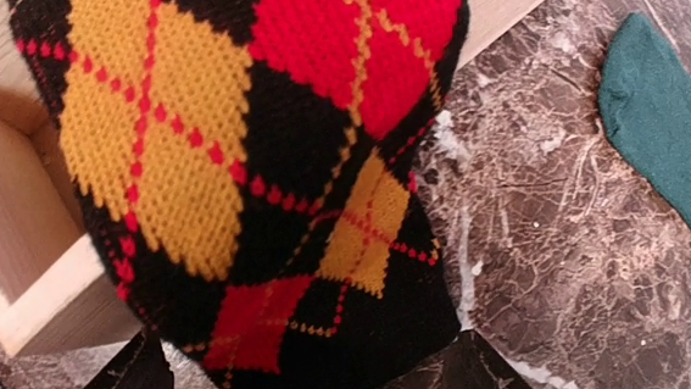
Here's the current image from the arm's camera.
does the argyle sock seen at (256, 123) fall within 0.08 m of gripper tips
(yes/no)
yes

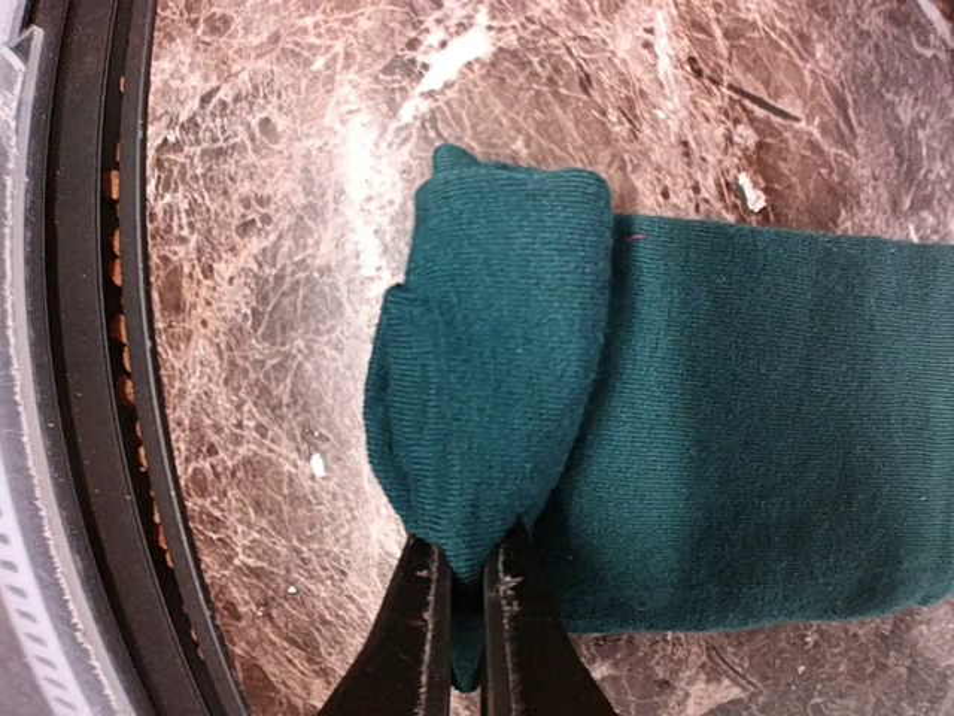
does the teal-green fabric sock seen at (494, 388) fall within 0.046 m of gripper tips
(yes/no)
yes

